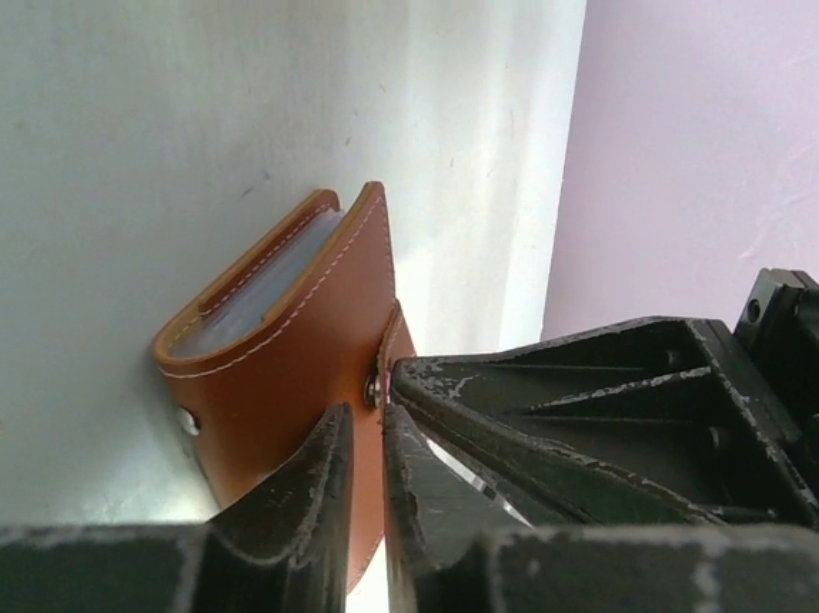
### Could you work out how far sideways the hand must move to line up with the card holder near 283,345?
Left by 1.6 cm.

